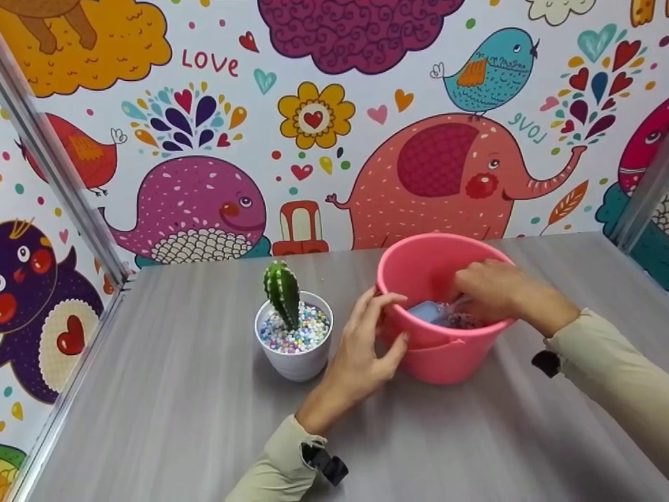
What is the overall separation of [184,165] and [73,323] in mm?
418

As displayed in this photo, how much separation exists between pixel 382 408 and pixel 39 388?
626 millimetres

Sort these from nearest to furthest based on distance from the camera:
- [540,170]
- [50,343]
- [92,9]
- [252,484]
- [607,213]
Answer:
[252,484] < [92,9] < [50,343] < [540,170] < [607,213]

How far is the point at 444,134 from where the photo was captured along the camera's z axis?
2.377ft

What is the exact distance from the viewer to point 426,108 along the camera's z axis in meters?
0.693

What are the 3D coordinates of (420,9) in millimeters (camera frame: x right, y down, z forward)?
(134, -379, 584)

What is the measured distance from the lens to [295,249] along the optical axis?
2.886 feet

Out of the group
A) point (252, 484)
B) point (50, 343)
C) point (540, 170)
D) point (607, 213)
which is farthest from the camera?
point (607, 213)

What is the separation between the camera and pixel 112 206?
2.526 ft

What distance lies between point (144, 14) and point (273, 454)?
673 mm

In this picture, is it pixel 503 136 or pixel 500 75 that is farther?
pixel 503 136

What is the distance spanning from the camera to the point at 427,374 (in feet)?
2.011

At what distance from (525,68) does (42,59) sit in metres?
0.834

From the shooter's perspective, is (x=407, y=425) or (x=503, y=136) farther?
(x=503, y=136)

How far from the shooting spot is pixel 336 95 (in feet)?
2.169

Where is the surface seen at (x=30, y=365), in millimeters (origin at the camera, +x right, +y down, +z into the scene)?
(-554, 209, 606)

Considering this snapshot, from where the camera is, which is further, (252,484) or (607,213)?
(607,213)

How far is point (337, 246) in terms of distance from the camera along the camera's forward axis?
885 mm

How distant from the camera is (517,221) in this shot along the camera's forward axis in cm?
87.9

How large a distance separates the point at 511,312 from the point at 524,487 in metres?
0.240

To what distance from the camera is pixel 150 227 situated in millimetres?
810

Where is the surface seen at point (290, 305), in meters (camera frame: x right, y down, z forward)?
(-0.067, 0.082, 0.544)

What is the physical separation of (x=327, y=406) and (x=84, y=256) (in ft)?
2.170
